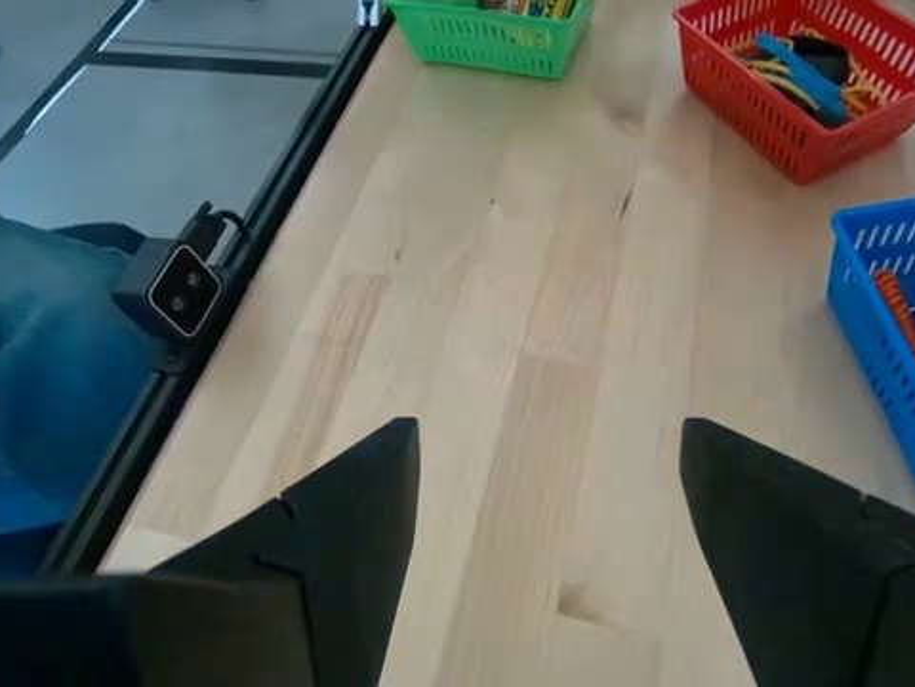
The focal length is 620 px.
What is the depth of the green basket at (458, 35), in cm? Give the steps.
True span ≈ 13.9 cm
Edge pixels: (406, 39), (580, 39)
Span in the image = 580 − 406 = 174 px
Distance = focal length × true span ÷ span in the image = 620 × 13.9 ÷ 174 = 49.5 cm
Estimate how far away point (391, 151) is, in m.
0.459
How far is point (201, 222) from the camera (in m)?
0.386
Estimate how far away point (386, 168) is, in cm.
45.0
